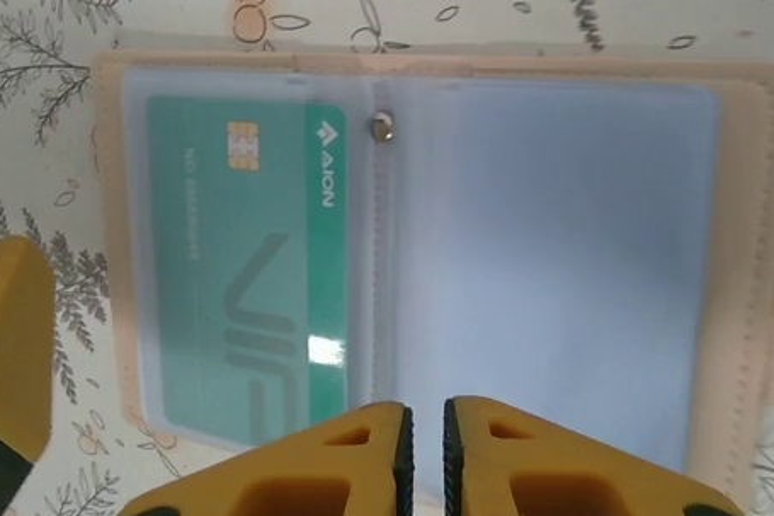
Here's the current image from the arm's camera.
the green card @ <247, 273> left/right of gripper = left
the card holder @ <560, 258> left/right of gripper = right
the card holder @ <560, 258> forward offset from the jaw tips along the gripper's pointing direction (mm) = 49
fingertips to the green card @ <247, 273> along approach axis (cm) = 7.5
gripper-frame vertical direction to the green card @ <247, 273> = down
